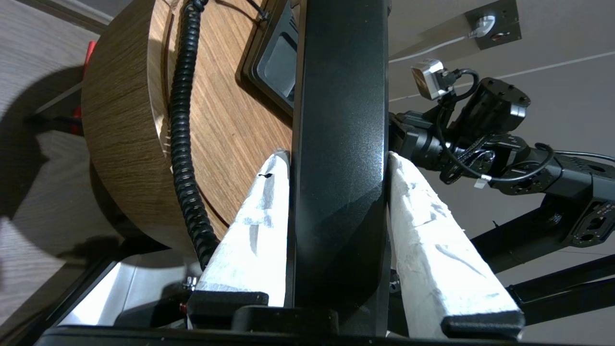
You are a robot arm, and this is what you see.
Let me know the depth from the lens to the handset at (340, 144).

About 0.102 m

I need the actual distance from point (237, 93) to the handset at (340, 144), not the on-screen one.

About 0.248 m

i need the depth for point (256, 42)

About 0.324 m

